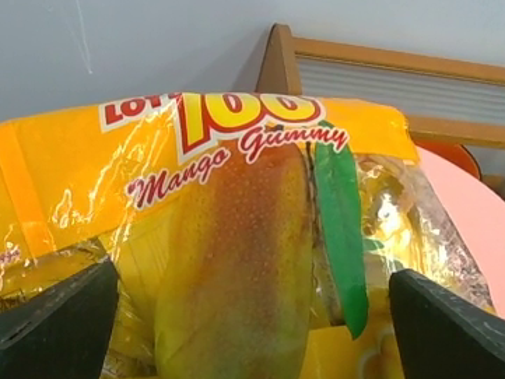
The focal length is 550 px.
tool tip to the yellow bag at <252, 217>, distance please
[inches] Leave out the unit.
0.8
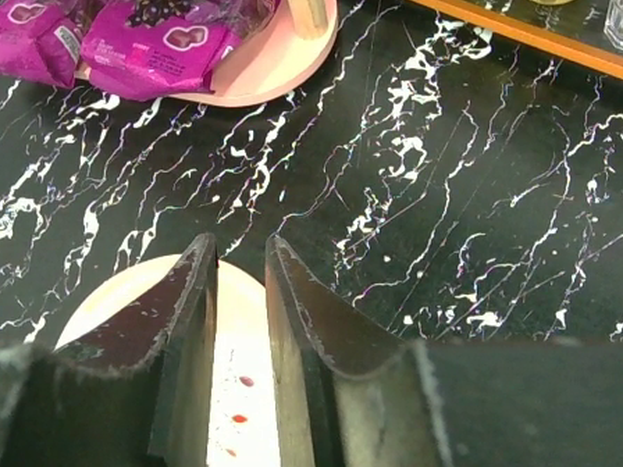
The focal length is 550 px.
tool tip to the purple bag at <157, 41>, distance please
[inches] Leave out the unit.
13.8
